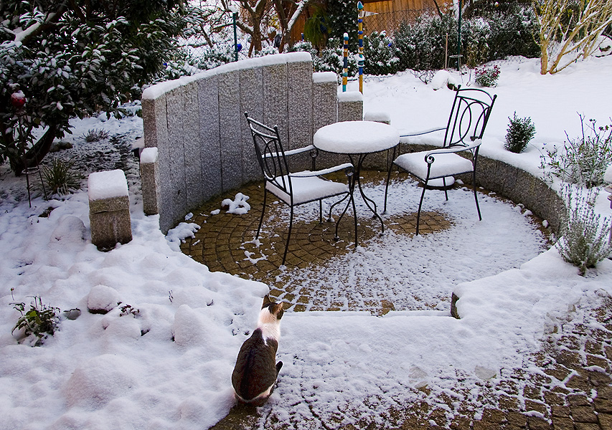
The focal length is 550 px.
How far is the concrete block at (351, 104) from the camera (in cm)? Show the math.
Endpoints: (350, 90), (350, 121)
Real span ~ 33.6 cm
Span in the image = 121 - 90 = 31 px
Depth = focal length * real span / span in the image = 550 * 33.6 / 31 = 596.1 cm
